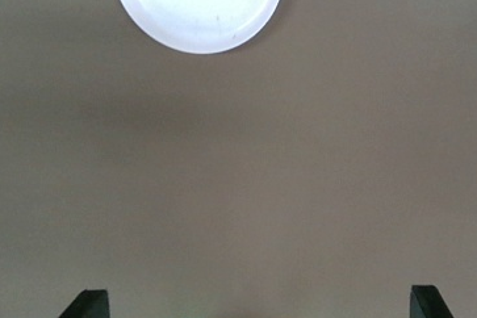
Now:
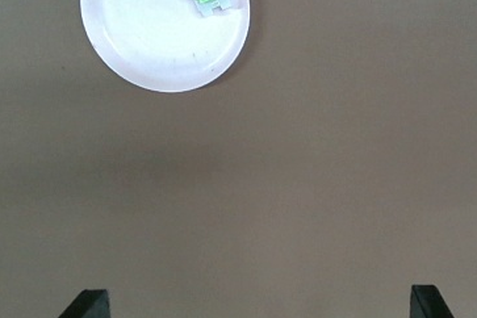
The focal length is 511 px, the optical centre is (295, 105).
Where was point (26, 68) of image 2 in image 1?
[44, 3]
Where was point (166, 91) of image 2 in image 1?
[183, 50]
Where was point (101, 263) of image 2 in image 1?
[89, 210]
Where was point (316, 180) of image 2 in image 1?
[317, 164]
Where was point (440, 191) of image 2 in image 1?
[438, 195]
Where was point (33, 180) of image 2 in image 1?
[33, 117]
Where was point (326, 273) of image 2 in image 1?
[310, 257]
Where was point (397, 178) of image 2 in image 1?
[398, 175]
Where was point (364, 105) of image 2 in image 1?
[379, 98]
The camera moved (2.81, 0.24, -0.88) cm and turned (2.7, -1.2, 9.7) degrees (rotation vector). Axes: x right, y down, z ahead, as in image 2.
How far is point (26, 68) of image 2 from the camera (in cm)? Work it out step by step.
Match in image 1: (44, 3)
Lens distortion: small
Without the rotation = (44, 3) rotated by (-2.7, 1.2, -9.7) degrees = (47, 71)
Disparity in x = 47 - 26 = 21 px
Pixels from centre = 47 - 295 = -248 px
Depth = (focal length * move right - pixels from centre * move ahead) / disparity = (511 * 2.81 - (-248) * (-0.88)) / 21 = (1435.91 - 218.24) / 21 = 1217.67 / 21 = 58.0 cm
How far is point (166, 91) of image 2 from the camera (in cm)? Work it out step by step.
Match in image 1: (183, 50)
Lens distortion: small
Without the rotation = (183, 50) rotated by (-2.7, 1.2, -9.7) degrees = (189, 93)
Disparity in x = 189 - 166 = 23 px
Pixels from centre = 189 - 295 = -106 px
Depth = (focal length * move right - pixels from centre * move ahead) / disparity = (511 * 2.81 - (-106) * (-0.88)) / 23 = (1435.91 - 93.28) / 23 = 1342.63 / 23 = 58.4 cm
